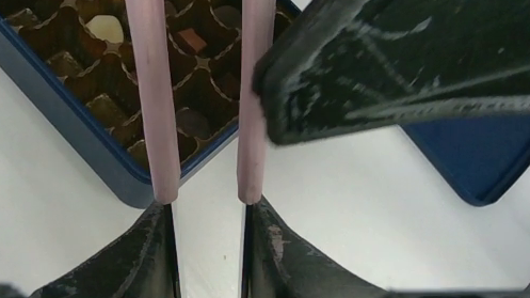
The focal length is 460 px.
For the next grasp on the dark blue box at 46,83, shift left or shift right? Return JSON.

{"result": "left"}

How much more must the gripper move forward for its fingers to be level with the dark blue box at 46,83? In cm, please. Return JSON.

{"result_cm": 11.9}

